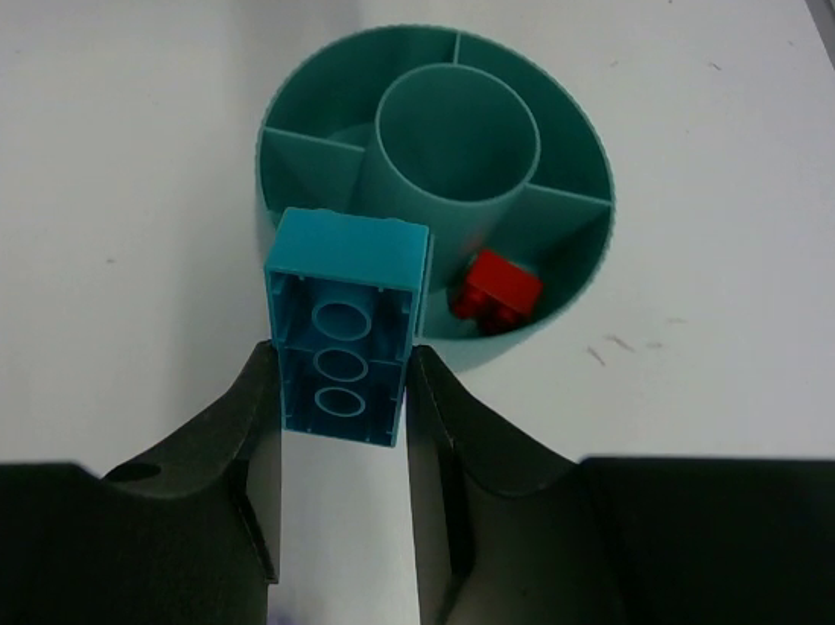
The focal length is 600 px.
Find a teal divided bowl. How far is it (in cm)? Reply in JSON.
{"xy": [434, 126], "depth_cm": 25.9}
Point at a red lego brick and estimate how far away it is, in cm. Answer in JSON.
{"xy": [498, 294], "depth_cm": 26.2}
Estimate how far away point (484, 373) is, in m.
0.31
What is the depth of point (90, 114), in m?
0.34
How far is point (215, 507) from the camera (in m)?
0.07
